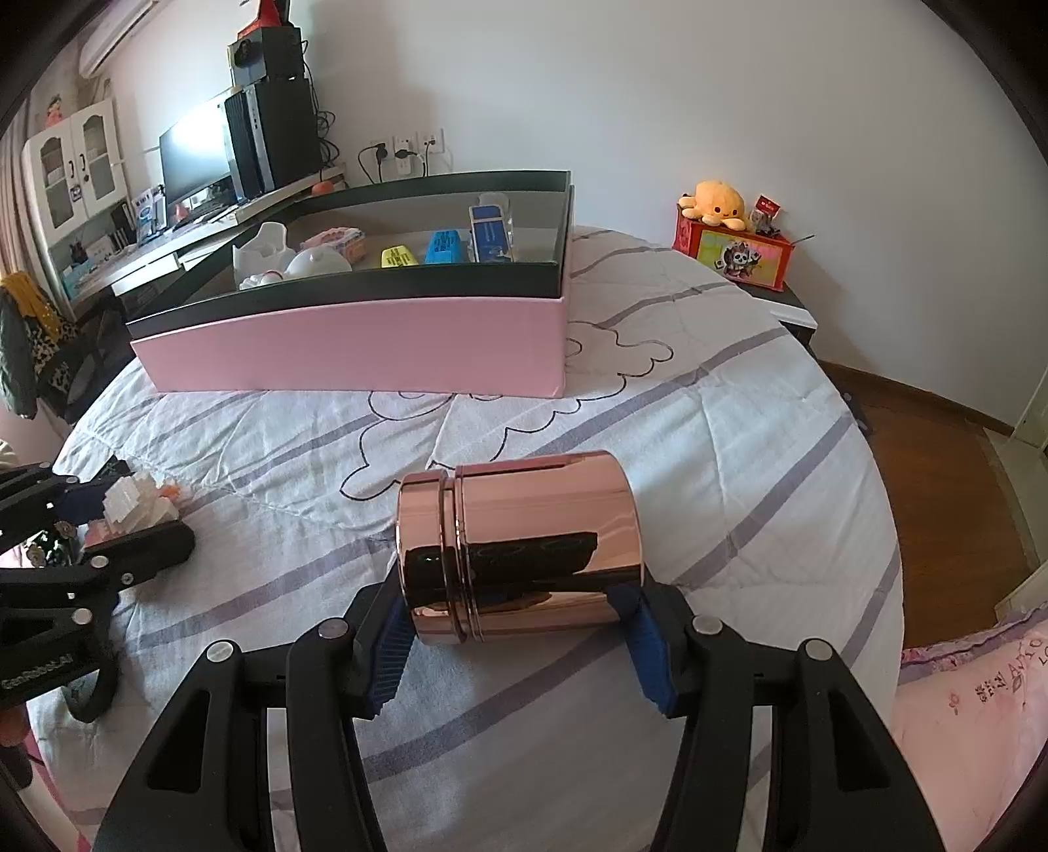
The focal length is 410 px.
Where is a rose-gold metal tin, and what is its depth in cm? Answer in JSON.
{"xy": [504, 548], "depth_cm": 8.4}
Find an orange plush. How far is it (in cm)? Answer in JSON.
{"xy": [714, 202], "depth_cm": 80.9}
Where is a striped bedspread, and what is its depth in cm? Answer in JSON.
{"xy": [536, 744], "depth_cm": 7.9}
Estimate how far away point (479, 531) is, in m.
0.086
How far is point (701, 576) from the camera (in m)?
0.107
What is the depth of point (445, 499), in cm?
9.2
